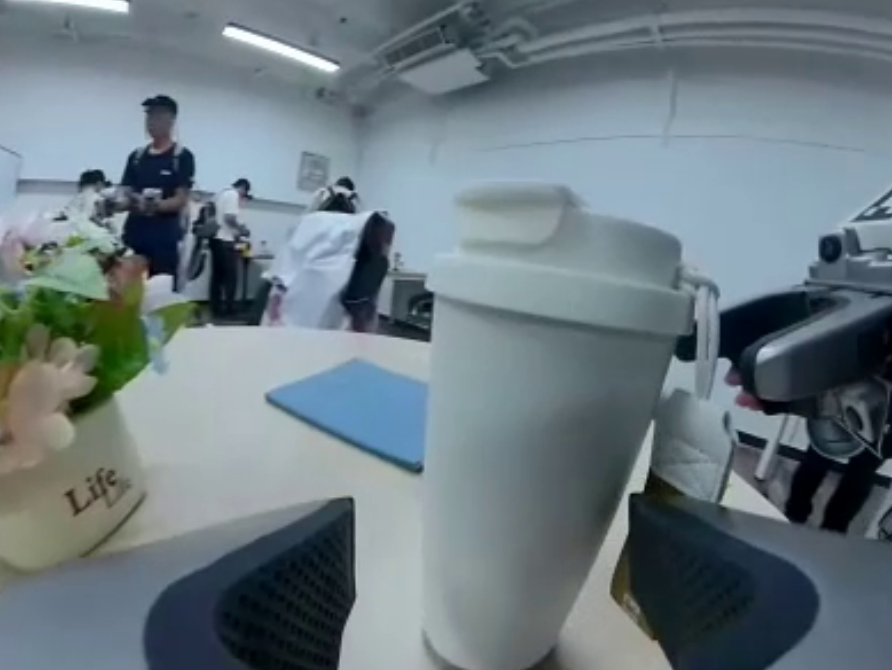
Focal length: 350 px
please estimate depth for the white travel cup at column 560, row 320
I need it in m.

approx. 0.079m

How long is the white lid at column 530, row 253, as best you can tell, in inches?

approx. 2.4in

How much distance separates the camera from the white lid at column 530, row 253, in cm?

approx. 8.2cm

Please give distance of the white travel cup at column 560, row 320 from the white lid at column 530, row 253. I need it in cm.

approx. 1.8cm

